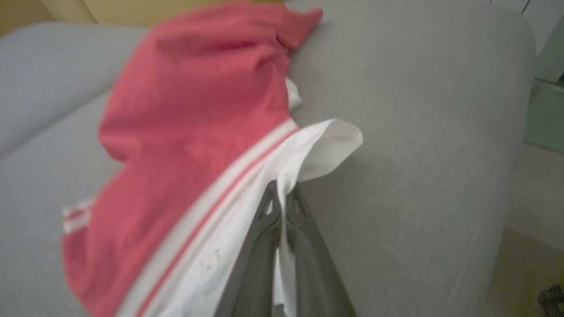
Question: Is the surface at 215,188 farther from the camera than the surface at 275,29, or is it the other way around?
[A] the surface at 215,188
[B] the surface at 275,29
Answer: B

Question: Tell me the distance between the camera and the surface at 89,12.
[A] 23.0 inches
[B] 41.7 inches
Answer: B

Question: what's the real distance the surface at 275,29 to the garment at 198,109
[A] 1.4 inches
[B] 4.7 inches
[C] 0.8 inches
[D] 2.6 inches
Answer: B

